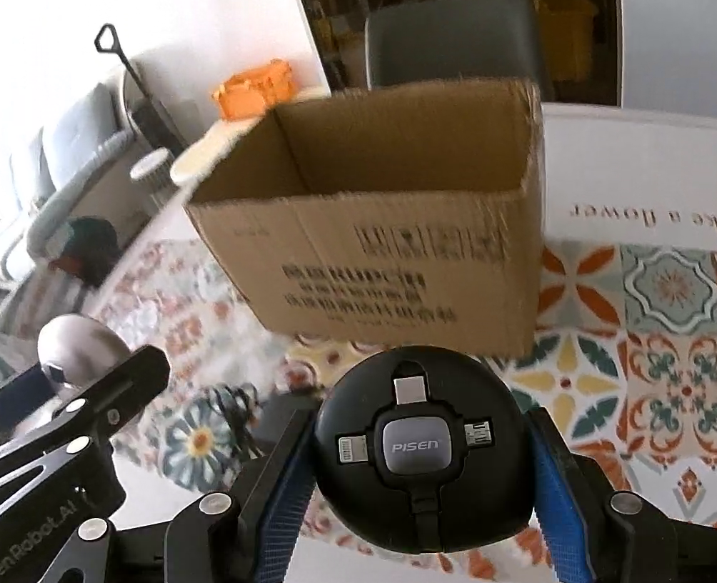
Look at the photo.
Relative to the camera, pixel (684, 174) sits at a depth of 15.0 inches.
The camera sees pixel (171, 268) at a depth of 21.1 inches.
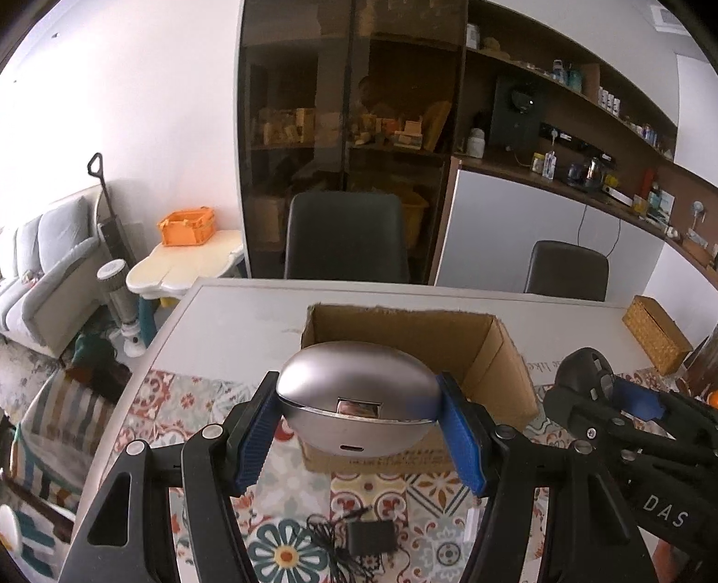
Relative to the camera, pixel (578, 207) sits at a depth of 36.6 inches.
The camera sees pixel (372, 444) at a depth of 3.8 inches.
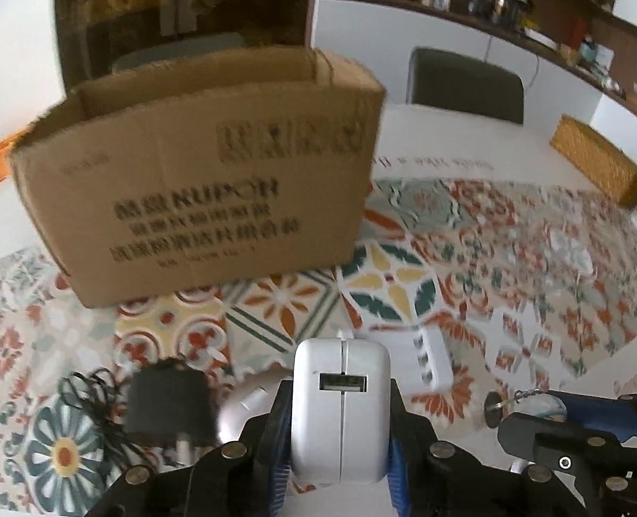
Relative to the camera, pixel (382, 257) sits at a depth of 11.3 inches.
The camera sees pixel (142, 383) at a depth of 6.4 inches.
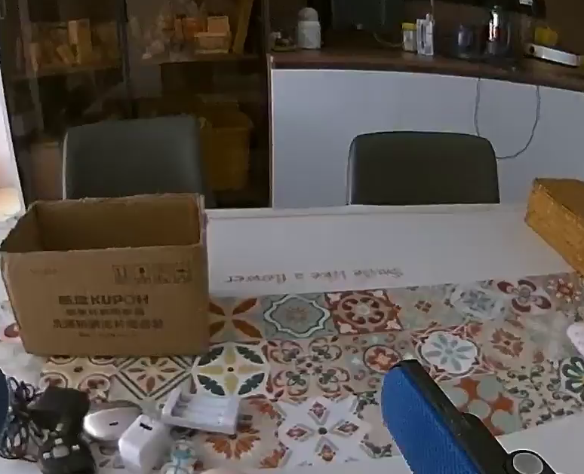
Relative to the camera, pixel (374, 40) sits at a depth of 61.7 inches.
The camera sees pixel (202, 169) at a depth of 46.7 inches.
